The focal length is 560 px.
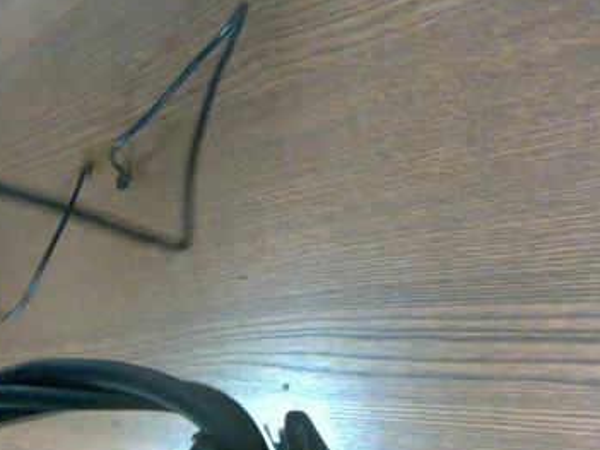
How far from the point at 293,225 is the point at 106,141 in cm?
16.3

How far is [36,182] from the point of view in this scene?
1.448ft

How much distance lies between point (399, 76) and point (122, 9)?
0.648ft

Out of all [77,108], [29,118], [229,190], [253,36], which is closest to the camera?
[253,36]

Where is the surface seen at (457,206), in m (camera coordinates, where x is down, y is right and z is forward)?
(-0.009, 0.072, 0.259)

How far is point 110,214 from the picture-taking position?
397 mm

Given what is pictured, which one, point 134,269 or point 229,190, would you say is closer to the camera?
point 229,190

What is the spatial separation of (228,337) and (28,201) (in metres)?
0.227

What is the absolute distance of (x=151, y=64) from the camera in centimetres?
34.9

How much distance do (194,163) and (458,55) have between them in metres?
0.170

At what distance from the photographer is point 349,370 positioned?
0.308 m

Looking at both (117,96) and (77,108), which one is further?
(77,108)

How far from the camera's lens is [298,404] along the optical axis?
0.332 metres

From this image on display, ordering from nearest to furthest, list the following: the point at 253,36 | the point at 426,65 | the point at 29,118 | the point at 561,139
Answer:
1. the point at 561,139
2. the point at 426,65
3. the point at 253,36
4. the point at 29,118

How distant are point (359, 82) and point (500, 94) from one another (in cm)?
6.7

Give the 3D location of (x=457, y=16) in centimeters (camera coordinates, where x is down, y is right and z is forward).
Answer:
(-9.0, 6.8, 24.5)

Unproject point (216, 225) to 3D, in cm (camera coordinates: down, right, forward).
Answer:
(0.0, -5.2, 34.3)

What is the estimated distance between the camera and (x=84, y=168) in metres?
0.404

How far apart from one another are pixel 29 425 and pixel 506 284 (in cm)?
47.6

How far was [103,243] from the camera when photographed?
408 mm

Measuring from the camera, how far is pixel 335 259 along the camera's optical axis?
0.985 ft

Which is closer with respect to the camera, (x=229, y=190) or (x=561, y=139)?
(x=561, y=139)

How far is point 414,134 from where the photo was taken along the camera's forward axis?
0.868 feet
